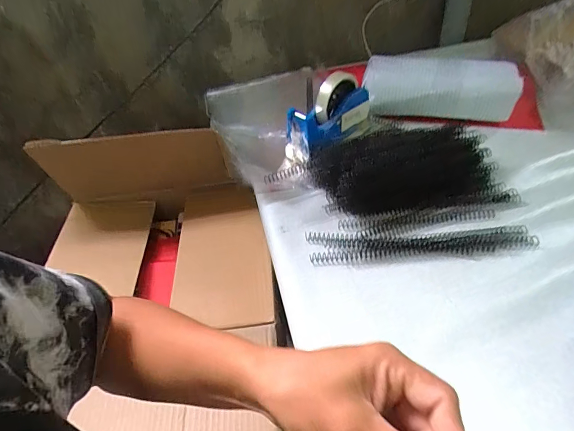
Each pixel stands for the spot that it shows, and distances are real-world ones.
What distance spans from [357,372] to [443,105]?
1.837ft

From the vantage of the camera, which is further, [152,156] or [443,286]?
[152,156]

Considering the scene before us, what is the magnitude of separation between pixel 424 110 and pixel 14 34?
0.87 metres

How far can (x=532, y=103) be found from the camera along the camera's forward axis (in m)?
0.70

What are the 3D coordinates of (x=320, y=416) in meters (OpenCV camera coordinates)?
(0.018, 0.108, 0.198)

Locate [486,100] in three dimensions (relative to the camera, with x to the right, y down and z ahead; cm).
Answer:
(33.4, -19.1, 61.6)

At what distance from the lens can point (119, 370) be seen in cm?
28.9

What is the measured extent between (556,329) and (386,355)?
0.934 feet

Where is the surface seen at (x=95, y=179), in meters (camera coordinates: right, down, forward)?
(-0.382, -0.072, 0.736)

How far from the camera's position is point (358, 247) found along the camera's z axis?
1.568 ft

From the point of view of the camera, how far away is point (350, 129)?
2.075 ft

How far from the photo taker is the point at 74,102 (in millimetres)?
907

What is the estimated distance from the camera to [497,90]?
606mm

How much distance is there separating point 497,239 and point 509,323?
115 millimetres

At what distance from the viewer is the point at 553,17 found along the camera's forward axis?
700mm

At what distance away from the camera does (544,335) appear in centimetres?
38.0

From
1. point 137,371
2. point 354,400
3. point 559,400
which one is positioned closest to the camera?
point 354,400

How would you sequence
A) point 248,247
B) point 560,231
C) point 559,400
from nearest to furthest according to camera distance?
point 559,400, point 560,231, point 248,247

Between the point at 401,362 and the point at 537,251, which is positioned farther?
the point at 537,251

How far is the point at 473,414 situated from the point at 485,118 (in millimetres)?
480

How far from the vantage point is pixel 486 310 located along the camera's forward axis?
1.327 feet

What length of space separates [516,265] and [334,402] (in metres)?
0.35

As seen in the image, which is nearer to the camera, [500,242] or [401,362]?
[401,362]
